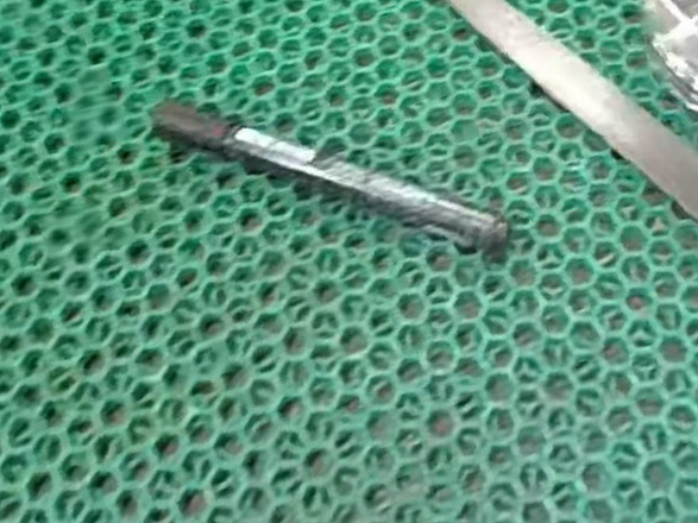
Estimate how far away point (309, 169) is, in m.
0.348
